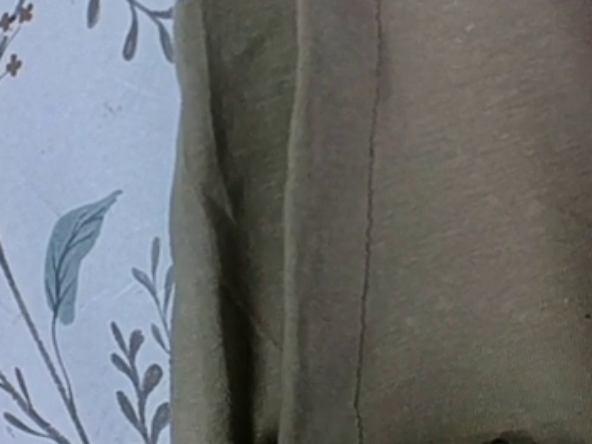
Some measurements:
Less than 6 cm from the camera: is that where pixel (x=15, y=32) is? No.
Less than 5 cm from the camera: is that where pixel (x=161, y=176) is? No.
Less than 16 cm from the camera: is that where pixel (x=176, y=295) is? Yes.
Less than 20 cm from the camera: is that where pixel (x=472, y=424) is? Yes.
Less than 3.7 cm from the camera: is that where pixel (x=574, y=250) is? No.
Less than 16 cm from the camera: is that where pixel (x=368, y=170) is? Yes.
